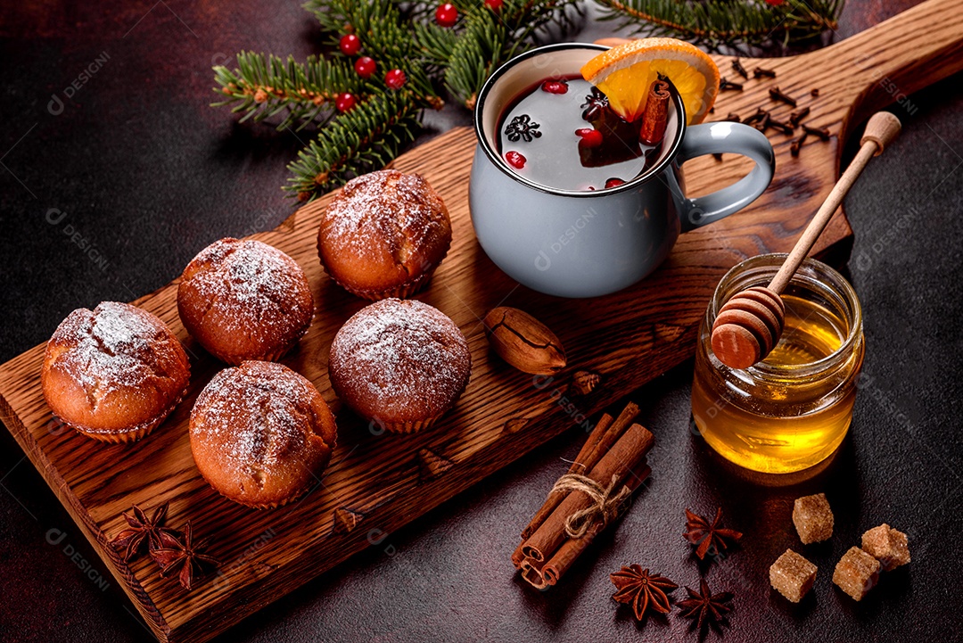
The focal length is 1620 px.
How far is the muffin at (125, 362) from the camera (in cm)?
62.6
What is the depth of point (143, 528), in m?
0.614
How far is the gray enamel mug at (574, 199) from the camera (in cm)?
65.2
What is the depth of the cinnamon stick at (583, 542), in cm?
62.9
